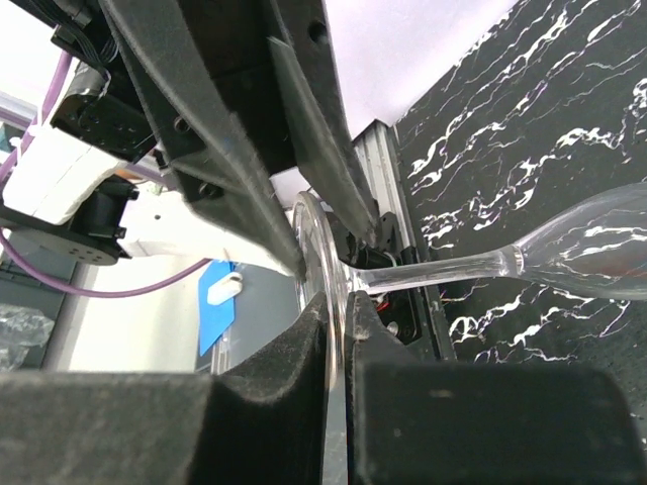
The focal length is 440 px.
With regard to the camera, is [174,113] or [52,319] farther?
[52,319]

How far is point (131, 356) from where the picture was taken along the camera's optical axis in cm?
213.9

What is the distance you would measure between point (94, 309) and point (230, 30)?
229.3cm

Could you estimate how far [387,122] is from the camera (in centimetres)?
72.1

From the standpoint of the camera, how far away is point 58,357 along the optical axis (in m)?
2.00

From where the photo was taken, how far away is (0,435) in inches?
1.26

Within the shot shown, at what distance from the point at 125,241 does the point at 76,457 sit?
0.49 m

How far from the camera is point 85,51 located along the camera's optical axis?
0.832 feet

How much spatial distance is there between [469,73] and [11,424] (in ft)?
2.12

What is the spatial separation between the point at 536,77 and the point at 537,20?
0.287 ft

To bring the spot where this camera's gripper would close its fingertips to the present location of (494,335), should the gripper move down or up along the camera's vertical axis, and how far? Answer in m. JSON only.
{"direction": "down", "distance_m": 0.074}

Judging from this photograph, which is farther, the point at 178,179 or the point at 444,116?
the point at 444,116

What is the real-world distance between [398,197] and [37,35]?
52.9 cm

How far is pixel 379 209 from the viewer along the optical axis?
0.62 metres

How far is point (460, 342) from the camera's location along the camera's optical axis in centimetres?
45.0

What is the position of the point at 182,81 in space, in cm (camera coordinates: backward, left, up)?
(-14.8, 4.6, 5.3)

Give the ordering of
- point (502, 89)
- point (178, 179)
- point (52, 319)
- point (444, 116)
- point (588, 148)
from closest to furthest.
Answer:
1. point (178, 179)
2. point (588, 148)
3. point (502, 89)
4. point (444, 116)
5. point (52, 319)

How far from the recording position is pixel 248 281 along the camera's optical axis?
953 millimetres

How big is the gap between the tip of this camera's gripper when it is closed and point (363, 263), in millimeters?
371

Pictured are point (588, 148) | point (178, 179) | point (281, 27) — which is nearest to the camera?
point (281, 27)

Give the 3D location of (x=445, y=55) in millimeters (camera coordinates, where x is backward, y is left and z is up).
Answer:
(-633, -180, 277)

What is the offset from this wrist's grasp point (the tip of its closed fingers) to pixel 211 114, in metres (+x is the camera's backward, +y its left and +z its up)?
(-0.002, 0.043, 0.062)

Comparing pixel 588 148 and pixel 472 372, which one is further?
pixel 588 148

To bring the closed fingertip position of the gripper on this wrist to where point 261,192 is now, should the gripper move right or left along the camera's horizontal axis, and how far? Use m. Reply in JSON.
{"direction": "left", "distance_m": 0.027}

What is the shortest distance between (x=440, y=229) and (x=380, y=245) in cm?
9.3

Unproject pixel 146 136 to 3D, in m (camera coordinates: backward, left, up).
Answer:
(-0.296, 0.114, 0.069)

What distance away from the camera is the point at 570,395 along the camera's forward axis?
0.100 ft
